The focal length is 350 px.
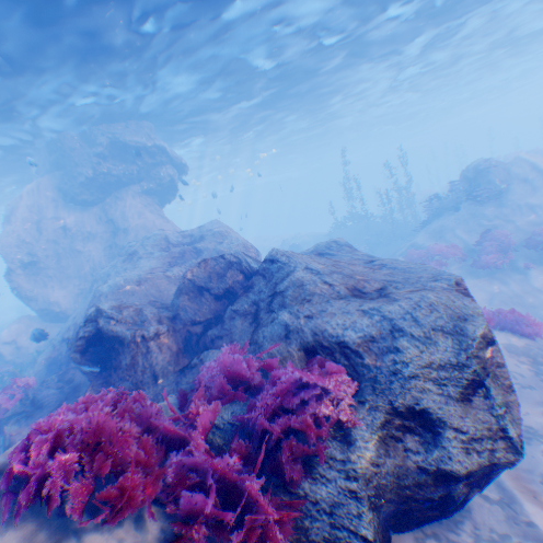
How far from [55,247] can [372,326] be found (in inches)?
771

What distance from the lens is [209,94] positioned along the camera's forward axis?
65.7 feet

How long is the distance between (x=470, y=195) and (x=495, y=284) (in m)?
5.95

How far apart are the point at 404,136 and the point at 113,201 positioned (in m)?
60.3

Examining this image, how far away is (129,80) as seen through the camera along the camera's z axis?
15.7m

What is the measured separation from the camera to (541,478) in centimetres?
546

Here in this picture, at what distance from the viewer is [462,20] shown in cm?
1986

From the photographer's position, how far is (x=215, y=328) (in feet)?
25.5

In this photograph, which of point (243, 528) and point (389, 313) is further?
point (389, 313)

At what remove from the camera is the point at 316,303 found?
234 inches

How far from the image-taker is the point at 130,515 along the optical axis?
318 cm

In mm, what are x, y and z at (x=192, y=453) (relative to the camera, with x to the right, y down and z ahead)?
(-826, 1867, 3682)

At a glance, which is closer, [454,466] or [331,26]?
[454,466]

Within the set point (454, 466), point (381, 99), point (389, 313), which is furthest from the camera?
point (381, 99)

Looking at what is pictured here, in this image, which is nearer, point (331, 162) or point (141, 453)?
point (141, 453)

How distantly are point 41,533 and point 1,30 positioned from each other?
13961 mm

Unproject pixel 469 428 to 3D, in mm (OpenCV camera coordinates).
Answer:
(2202, 1746, 4134)

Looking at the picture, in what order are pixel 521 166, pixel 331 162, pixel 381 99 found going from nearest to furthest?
pixel 521 166
pixel 381 99
pixel 331 162

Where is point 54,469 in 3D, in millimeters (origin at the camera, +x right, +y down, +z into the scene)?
(-1687, 1523, 2725)

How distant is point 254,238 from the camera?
40323 millimetres

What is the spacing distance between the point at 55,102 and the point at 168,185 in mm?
7511

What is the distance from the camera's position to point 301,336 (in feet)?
17.3

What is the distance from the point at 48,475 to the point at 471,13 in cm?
2640
